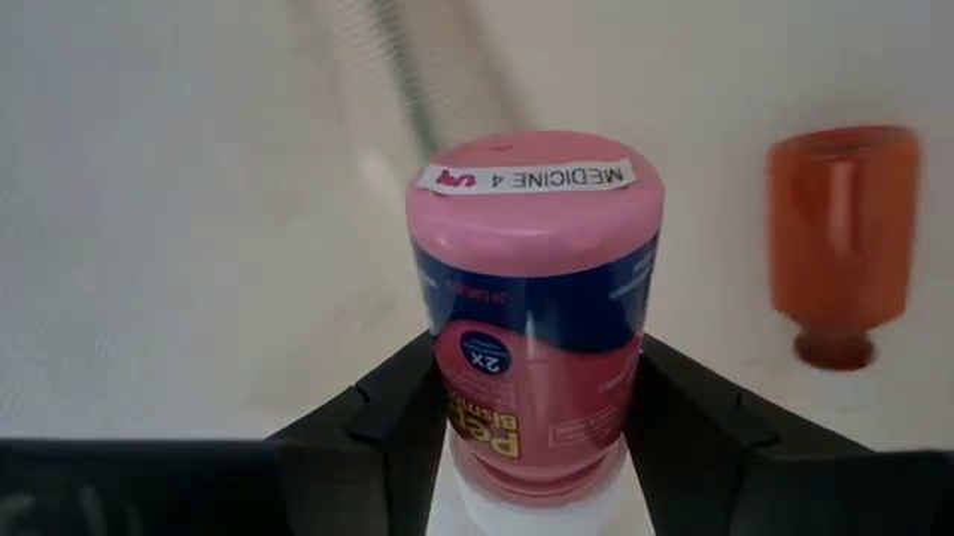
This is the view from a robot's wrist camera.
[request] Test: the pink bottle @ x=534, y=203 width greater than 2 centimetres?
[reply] yes
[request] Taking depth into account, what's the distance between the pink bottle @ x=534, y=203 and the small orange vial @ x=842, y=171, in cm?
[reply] 15.6 centimetres
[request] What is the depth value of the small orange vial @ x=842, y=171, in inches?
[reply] 6.5 inches
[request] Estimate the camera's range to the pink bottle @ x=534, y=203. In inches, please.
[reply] 2.6 inches
